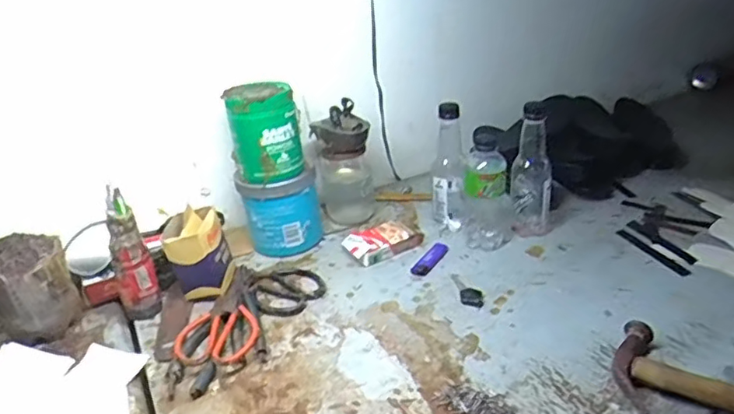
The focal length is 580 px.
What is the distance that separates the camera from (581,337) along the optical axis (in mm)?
666

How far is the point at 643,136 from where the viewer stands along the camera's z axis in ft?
3.238

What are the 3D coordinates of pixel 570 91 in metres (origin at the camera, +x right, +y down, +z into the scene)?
(0.437, -0.248, 1.242)

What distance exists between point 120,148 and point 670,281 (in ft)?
2.540

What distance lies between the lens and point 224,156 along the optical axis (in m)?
0.892

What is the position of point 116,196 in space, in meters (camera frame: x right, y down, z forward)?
(-0.309, -0.013, 0.711)

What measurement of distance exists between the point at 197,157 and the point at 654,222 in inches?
27.13

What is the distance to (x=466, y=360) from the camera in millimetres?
654

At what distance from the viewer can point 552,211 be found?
0.878 m

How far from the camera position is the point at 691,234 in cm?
80.8

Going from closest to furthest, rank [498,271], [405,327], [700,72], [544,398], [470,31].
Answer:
1. [544,398]
2. [405,327]
3. [498,271]
4. [470,31]
5. [700,72]

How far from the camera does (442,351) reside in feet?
2.205

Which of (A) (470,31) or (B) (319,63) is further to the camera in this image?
(A) (470,31)

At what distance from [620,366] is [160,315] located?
56.9cm

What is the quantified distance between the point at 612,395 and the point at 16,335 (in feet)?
2.330

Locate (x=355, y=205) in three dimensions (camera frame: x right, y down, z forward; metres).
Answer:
(-0.019, -0.002, 0.967)

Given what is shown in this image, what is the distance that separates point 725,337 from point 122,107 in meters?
0.814

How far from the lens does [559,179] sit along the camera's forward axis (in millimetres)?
942

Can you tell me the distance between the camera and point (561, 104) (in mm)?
1012

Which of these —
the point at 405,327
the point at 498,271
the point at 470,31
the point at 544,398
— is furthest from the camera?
the point at 470,31

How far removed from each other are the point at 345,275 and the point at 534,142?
328 mm

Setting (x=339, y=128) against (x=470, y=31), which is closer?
(x=339, y=128)

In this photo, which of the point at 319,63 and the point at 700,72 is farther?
the point at 700,72
